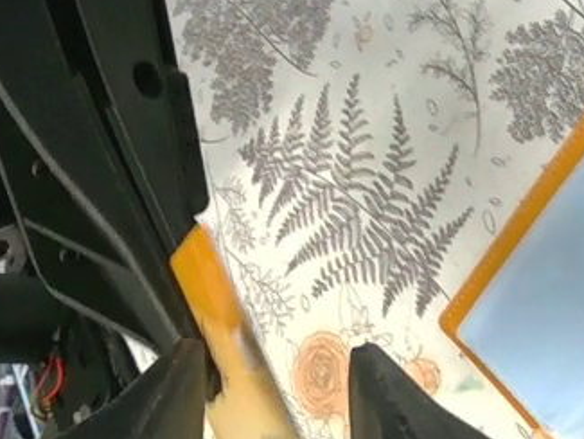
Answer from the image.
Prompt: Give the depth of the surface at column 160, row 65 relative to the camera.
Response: roughly 0.20m

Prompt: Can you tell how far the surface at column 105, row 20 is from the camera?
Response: roughly 0.20m

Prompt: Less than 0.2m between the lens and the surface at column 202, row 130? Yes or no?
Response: no

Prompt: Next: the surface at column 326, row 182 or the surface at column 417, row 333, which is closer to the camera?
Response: the surface at column 417, row 333

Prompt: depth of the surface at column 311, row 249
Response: roughly 0.37m

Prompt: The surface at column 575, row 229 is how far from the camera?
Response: roughly 0.26m

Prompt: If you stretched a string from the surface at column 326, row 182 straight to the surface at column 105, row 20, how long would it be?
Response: roughly 0.19m

